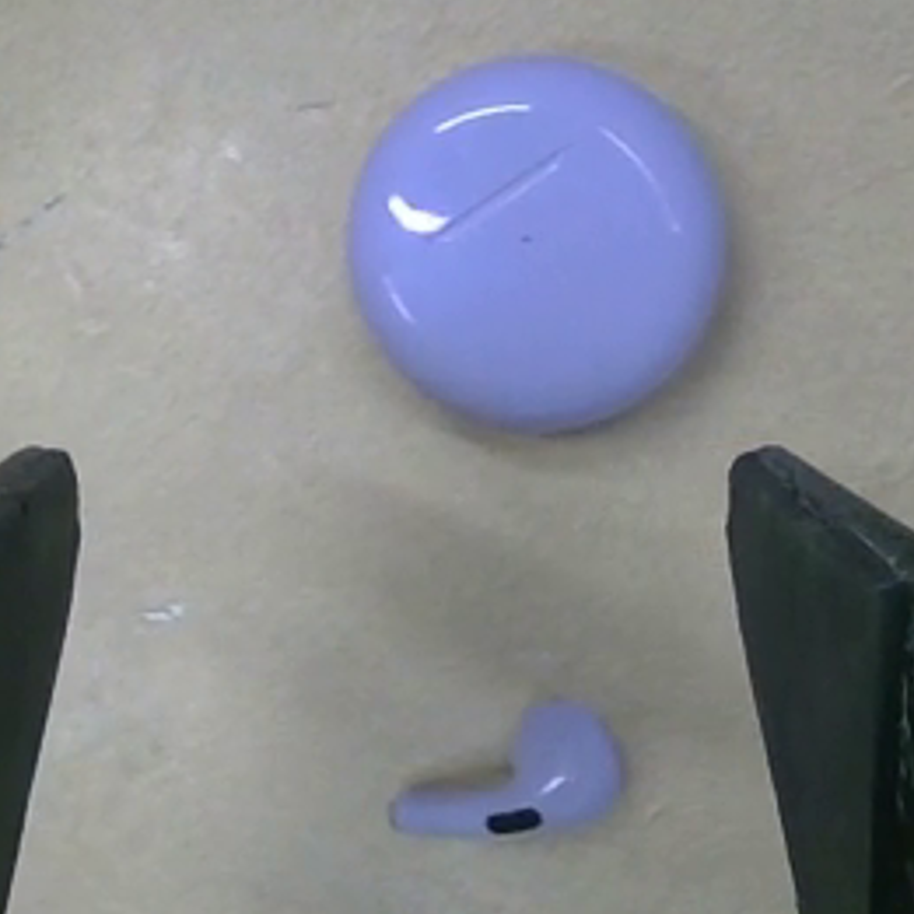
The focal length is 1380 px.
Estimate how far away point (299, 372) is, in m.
0.200
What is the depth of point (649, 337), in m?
0.176
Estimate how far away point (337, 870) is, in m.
0.199
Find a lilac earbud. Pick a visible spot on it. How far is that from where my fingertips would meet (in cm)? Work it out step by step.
Where the fingertips would meet: at (401, 480), depth ≈ 15.0 cm
Lilac earbud: at (565, 786), depth ≈ 18.6 cm
Forward = object depth - fingertip depth = 18.6 - 15.0 = 3.6 cm
Right of the fingertips ≈ 2.2 cm
Down from the fingertips ≈ 4.5 cm
Distance = sqrt(forward^2 + right^2 + down^2) = sqrt(3.6^2 + 2.2^2 + 4.5^2) = 6.2 cm
